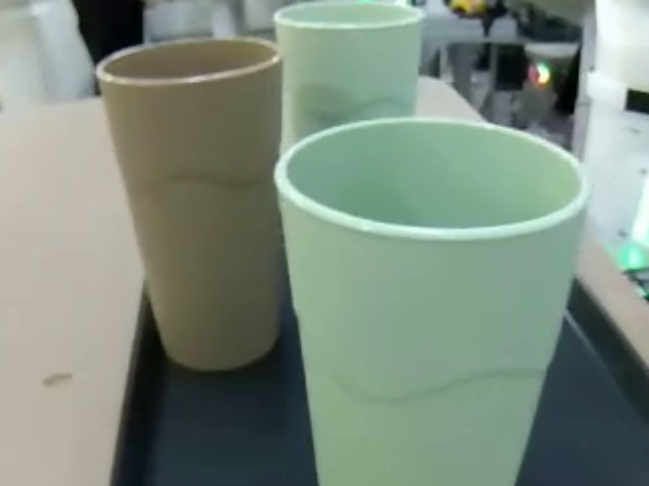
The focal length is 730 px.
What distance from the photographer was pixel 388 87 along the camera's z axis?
404 millimetres

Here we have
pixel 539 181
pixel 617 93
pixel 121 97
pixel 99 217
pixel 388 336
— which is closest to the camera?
pixel 388 336

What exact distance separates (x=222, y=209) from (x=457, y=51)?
7.060 feet

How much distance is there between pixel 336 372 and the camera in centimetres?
19.8

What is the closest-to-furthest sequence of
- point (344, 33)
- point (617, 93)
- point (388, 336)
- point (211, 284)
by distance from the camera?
point (388, 336), point (211, 284), point (344, 33), point (617, 93)

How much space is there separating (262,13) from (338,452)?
7.274ft

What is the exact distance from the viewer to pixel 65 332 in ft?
1.373

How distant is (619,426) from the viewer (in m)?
0.330

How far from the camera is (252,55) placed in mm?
358

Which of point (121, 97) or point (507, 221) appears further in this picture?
point (121, 97)

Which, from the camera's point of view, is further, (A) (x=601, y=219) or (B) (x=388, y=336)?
(A) (x=601, y=219)

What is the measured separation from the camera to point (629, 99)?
0.725m

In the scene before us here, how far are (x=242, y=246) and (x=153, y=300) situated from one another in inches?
2.40

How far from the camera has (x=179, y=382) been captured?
1.212ft

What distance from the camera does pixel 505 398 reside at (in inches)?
7.71

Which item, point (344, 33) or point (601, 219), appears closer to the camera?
point (344, 33)

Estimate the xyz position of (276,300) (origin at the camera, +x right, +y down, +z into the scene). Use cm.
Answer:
(-2.5, 3.0, 38.2)

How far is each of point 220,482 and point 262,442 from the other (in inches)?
1.24

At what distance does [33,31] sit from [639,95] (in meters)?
3.523

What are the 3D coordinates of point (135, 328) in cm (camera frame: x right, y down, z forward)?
(-10.3, 4.6, 39.0)

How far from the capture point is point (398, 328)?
17.9cm

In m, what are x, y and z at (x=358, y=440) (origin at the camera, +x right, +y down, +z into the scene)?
(0.010, 0.057, 0.207)

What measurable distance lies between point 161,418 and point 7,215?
32.0 cm
